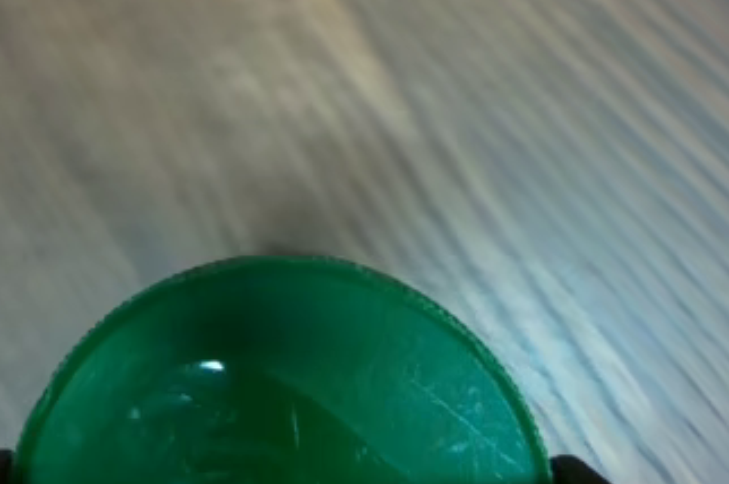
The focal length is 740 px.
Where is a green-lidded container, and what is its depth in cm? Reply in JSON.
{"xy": [284, 480], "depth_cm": 8.1}
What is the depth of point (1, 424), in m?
0.172
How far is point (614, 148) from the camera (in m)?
0.174
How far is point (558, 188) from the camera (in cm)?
17.3
